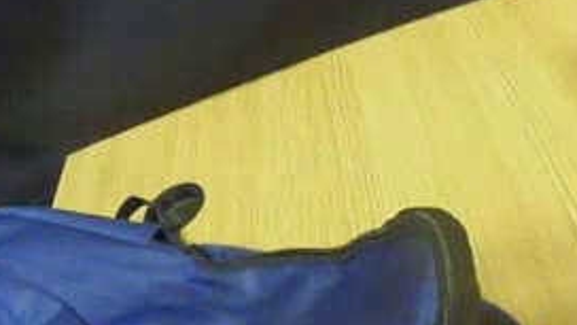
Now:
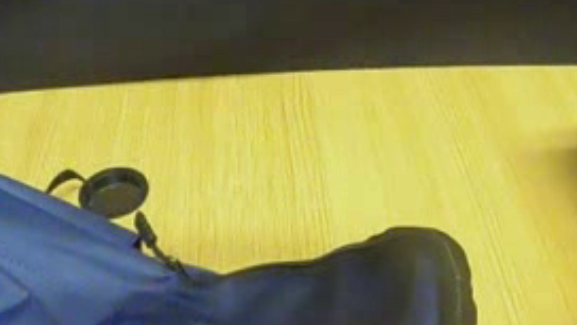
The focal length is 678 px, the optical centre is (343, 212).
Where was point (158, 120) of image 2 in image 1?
[210, 133]
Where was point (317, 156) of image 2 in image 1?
[363, 122]
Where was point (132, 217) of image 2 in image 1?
[178, 222]
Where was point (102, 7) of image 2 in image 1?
[115, 41]
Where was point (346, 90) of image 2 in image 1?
[384, 52]
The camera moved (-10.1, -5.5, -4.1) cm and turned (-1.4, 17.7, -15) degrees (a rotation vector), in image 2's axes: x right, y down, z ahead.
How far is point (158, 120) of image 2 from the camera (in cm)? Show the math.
Same point in image 1: (210, 133)
Lens distortion: too large to triangulate
Depth: about 57.7 cm
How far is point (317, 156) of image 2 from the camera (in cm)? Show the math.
Same point in image 1: (363, 122)
Lens distortion: too large to triangulate
Depth: about 55.4 cm
